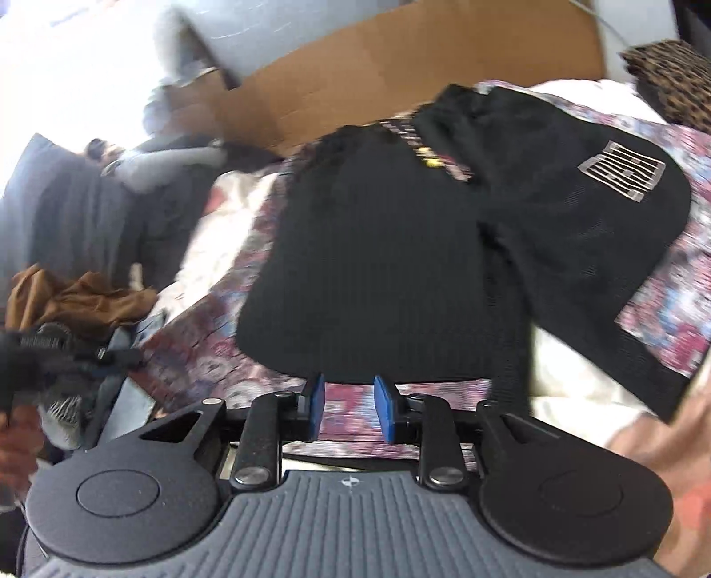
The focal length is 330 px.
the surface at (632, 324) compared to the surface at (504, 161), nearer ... The surface at (632, 324)
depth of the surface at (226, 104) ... 682 mm
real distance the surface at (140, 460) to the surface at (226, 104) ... 863 mm
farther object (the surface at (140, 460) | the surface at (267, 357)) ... The surface at (267, 357)
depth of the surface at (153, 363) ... 263 mm
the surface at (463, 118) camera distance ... 410 mm
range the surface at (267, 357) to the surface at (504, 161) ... 337 mm
